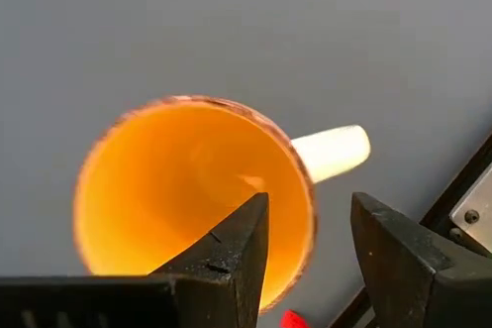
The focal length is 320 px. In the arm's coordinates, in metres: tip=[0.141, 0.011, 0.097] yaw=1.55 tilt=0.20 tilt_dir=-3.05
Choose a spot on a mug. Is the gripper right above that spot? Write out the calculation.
Mug: pixel (147, 212)
Where the gripper would land: (309, 154)
Gap right in the image ≈ -0.075 m
Gap up in the image ≈ -0.011 m
Image right, in the arm's axes = (cos(yaw), sin(yaw)) = (cos(1.55), sin(1.55)) = (0.021, 1.000)
Image up, in the arm's axes = (-sin(yaw), cos(yaw)) = (-1.000, 0.021)
Move = gap right × image right + gap up × image up = -0.075 × (0.021, 1.000) + (-0.011) × (-1.000, 0.021) = (0.009, -0.075) m
New position = tip + move = (0.141, 0.011) + (0.009, -0.075) = (0.150, -0.064) m
Distance to move = √(0.009² + (-0.075)²) = 0.076 m
Lined up (within 0.02 m)? 0.076 ≥ 0.02, so no
